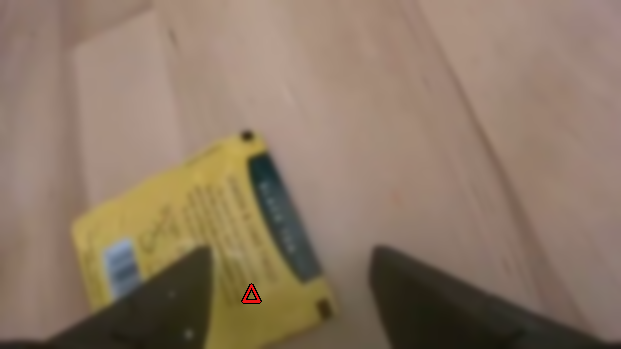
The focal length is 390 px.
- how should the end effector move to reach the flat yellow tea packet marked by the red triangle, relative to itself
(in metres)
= left 0.014, down 0.008, back 0.002
